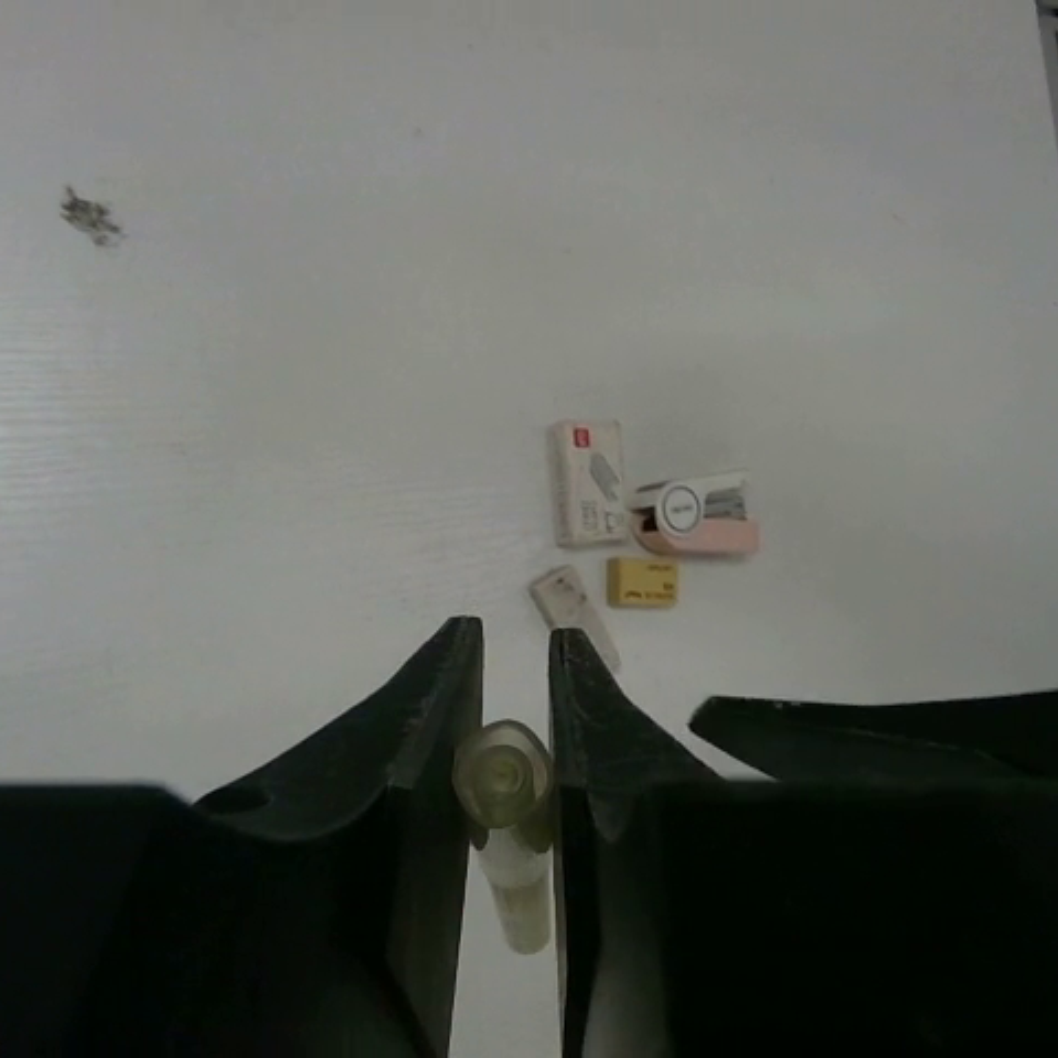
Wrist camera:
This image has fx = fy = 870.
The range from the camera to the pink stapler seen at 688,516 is 39 cm.
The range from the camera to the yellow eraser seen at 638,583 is 39 cm.
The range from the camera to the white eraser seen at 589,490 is 38 cm.
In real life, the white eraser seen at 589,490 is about 5 cm long.
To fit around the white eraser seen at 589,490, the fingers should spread 3 cm.
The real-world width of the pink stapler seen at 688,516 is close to 3 cm.
